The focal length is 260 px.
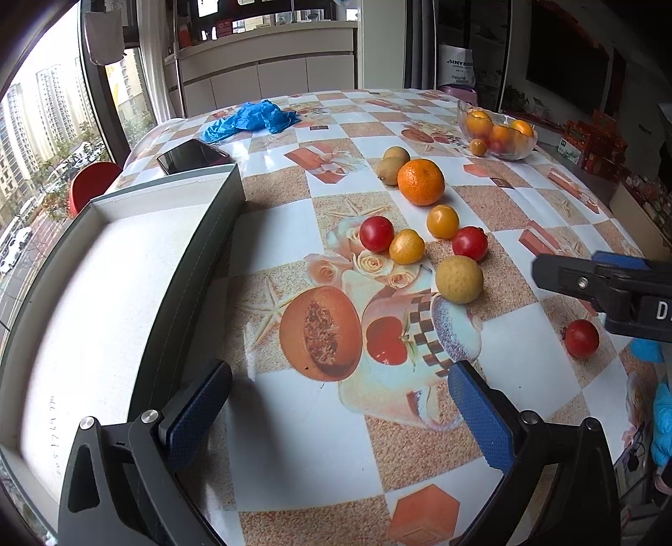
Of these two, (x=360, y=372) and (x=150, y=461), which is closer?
(x=150, y=461)

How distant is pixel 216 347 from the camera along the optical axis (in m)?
0.12

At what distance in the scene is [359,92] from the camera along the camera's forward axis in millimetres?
489

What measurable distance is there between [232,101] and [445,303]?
1.68m

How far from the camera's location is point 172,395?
0.334ft

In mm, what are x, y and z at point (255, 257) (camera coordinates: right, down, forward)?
(-54, -20, 162)

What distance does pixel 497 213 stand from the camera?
0.19 metres

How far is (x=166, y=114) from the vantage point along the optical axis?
1.04 metres

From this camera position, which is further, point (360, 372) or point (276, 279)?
point (276, 279)

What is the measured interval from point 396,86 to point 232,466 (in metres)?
1.74

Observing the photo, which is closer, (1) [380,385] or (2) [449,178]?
(1) [380,385]

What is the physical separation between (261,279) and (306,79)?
63.14 inches

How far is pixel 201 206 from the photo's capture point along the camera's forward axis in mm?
201

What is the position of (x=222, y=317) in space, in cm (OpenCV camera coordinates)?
(-6.5, 1.7, 13.5)

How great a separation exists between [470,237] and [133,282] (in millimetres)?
234

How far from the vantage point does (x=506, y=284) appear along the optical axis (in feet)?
0.47

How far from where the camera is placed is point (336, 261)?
157mm
